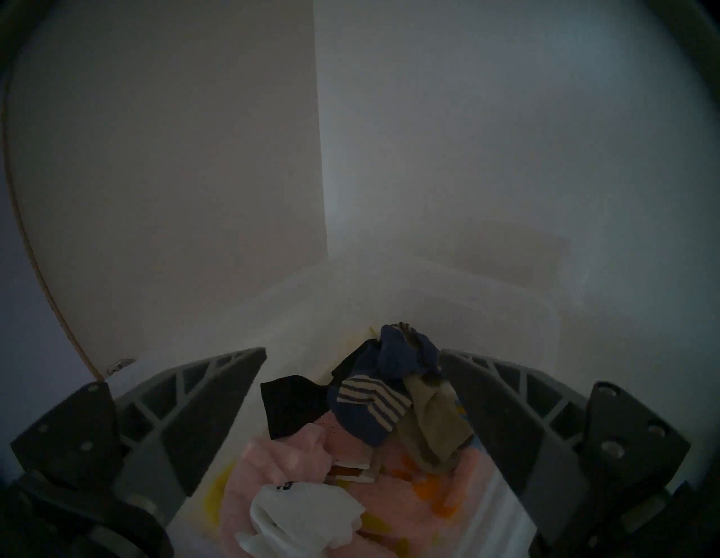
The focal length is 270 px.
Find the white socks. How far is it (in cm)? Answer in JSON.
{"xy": [303, 515], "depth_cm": 19.6}
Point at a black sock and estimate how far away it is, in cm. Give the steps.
Pixel: (287, 400)
Opposite edges: (291, 375), (302, 427)
Span in pixels = sqrt((302 - 291)^2 + (427 - 375)^2) = 53 px
True span ≈ 6.6 cm
Depth = focal length * true span / span in pixels = 270 * 6.6 / 53 = 33.6 cm
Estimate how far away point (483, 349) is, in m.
0.368
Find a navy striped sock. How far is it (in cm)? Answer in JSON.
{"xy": [370, 400], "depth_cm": 29.4}
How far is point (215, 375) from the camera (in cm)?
7.8
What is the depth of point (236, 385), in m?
0.089
